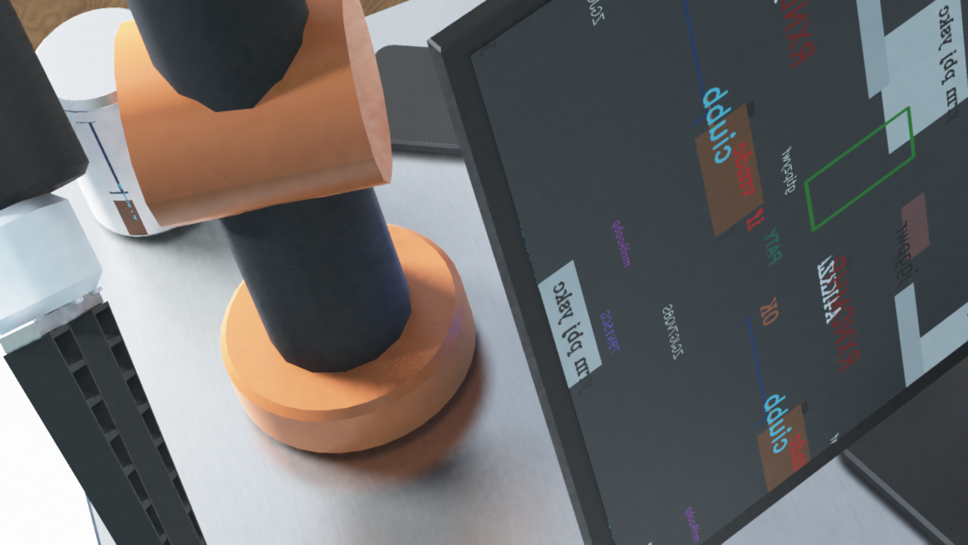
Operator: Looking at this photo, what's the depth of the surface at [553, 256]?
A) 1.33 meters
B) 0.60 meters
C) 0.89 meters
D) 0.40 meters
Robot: C)
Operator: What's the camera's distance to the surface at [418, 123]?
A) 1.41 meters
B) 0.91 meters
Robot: A)
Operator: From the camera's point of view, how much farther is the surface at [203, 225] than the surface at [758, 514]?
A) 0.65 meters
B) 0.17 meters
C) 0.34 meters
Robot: C)
